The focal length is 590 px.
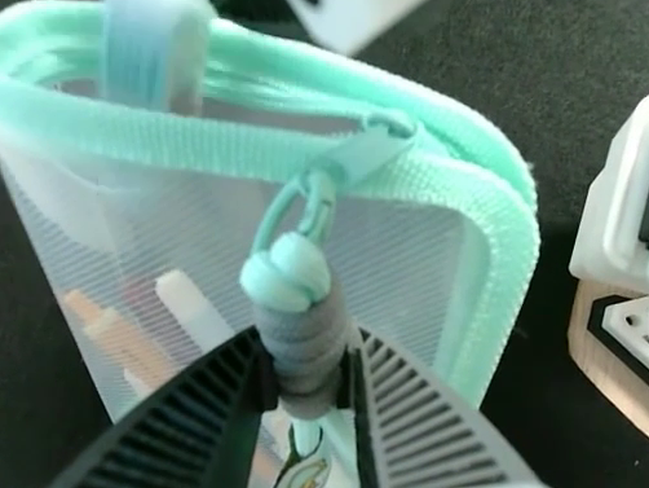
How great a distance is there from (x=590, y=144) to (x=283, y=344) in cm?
18.2

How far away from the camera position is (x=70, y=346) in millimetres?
283

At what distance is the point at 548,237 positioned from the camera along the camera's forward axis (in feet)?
0.790

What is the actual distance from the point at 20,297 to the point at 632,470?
282 millimetres

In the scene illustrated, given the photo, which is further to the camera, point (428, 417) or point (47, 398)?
point (47, 398)

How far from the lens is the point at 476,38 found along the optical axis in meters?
0.251

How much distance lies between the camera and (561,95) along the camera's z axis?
0.796 ft

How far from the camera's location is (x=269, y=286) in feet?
0.340

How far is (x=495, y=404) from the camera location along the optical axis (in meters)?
0.241

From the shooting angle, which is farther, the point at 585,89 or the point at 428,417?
the point at 585,89

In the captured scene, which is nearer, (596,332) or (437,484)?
(437,484)

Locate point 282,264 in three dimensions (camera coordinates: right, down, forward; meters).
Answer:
(-0.007, 0.004, 0.103)

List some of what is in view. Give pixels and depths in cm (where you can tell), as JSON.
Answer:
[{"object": "mesh pouch", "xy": [232, 255]}, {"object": "grey zip pull cord", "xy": [305, 334]}, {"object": "slider", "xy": [371, 146], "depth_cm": 11.9}]

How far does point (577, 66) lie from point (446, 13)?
0.059 m

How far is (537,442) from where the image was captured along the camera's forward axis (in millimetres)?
237

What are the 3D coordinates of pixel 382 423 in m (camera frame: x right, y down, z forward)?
(0.009, 0.029, 0.096)

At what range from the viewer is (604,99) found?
9.41 inches

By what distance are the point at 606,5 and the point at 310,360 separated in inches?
8.30
